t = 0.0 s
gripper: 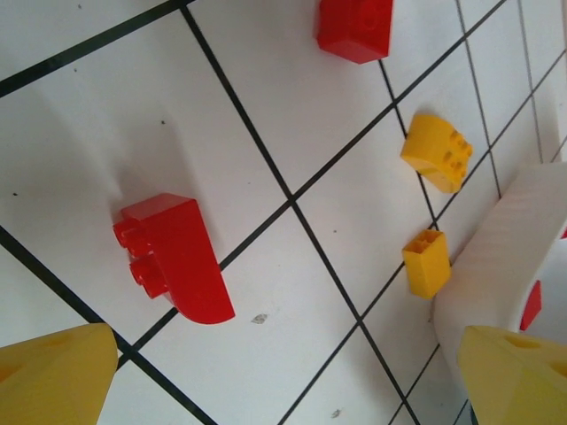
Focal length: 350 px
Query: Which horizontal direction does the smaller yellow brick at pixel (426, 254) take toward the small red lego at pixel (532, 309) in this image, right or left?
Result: right
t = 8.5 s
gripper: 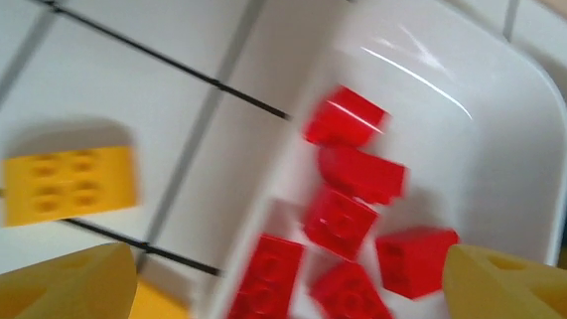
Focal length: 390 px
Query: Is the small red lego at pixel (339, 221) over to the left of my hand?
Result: No.
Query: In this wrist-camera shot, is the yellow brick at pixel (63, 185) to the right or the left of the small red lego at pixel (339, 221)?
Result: left
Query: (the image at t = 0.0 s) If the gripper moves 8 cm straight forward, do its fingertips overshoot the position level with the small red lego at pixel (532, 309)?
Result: No.
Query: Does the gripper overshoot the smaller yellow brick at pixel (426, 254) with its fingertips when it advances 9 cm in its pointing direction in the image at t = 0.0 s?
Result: No.
